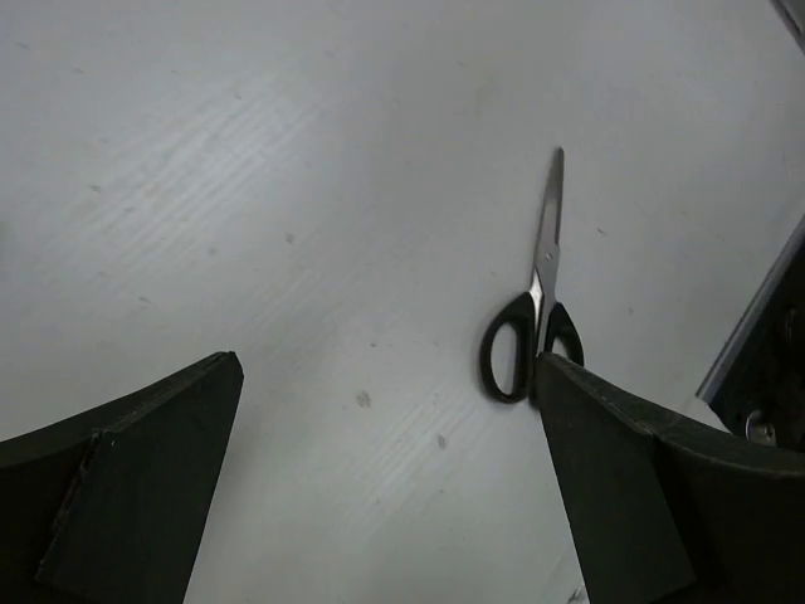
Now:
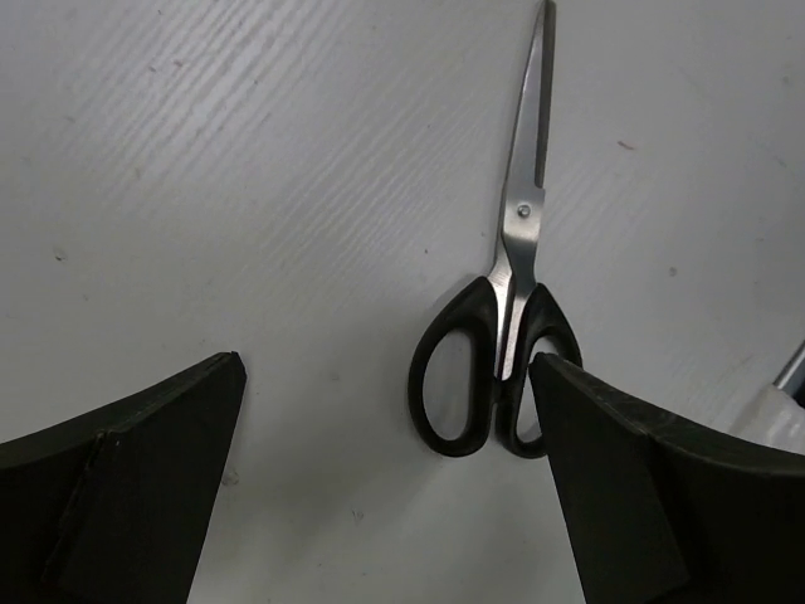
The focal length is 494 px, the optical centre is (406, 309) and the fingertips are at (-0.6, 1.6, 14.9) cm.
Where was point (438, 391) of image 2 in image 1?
[498, 360]
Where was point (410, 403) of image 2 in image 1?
[482, 364]
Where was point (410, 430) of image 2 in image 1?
[479, 386]
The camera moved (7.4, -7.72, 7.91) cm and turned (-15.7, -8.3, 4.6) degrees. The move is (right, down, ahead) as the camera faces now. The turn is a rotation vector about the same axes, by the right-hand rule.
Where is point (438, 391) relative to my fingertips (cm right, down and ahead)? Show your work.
Match in image 1: (498, 360)
Lens distortion: small
Corrected for the turn = (498, 360) rotated by (15.7, 8.3, -4.6) degrees = (575, 212)
Parallax in y = 212 - 391 = -179 px
Pixels from centre = 212 - 309 = -97 px
Depth = (focal length · move down - pixels from centre · move ahead) / parallax = (494 · (-7.72) - (-97) · 7.91) / (-179) = (-3813.68 - (-767.27)) / (-179) = -3046.41 / (-179) = 17.0 cm
Right of the camera = (x - centre x) · depth / focal length = (438 - 406) · 17.0 / 494 = 1.1 cm
Down from the camera = (y - centre y) · depth / focal length = (391 - 309) · 17.0 / 494 = 2.8 cm
From the fingertips = (right, down, depth) - fingertips = (1.1, 2.8, 17.0) - (-0.6, 1.6, 14.9) = (1.7, 1.2, 2.1) cm
Between the fingers? no
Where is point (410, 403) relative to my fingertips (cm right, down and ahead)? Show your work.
Match in image 1: (482, 364)
Lens distortion: small
Corrected for the turn = (482, 364) rotated by (15.7, 8.3, -4.6) degrees = (558, 218)
Parallax in y = 218 - 403 = -185 px
Pixels from centre = 218 - 309 = -91 px
Depth = (focal length · move down - pixels from centre · move ahead) / parallax = (494 · (-7.72) - (-91) · 7.91) / (-185) = (-3813.68 - (-719.81)) / (-185) = -3093.87 / (-185) = 16.7 cm
Right of the camera = (x - centre x) · depth / focal length = (410 - 406) · 16.7 / 494 = 0.1 cm
Down from the camera = (y - centre y) · depth / focal length = (403 - 309) · 16.7 / 494 = 3.2 cm
From the fingertips = (right, down, depth) - fingertips = (0.1, 3.2, 16.7) - (-0.6, 1.6, 14.9) = (0.7, 1.6, 1.8) cm
Between the fingers? no
